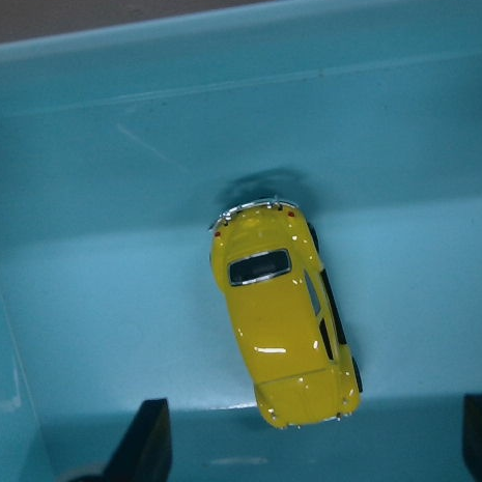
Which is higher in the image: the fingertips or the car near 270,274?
the car near 270,274
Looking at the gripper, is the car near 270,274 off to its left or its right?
left
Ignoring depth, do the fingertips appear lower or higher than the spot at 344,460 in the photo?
higher
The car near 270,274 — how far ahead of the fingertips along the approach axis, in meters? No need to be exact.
0.04
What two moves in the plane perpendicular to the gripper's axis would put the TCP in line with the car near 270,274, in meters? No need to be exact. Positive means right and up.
-0.02, 0.04
